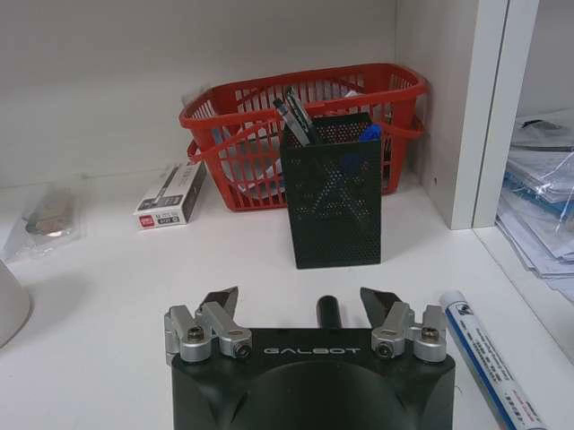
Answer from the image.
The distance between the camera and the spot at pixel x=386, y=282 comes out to 27.4 cm.
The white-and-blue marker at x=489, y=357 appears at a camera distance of 19.2 cm.
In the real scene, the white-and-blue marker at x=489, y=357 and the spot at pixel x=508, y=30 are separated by 21.2 cm, point to point.
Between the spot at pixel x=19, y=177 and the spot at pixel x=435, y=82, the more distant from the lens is the spot at pixel x=19, y=177.
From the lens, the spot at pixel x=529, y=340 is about 21.4 cm away.
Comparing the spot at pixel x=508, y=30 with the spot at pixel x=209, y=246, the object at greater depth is the spot at pixel x=209, y=246.
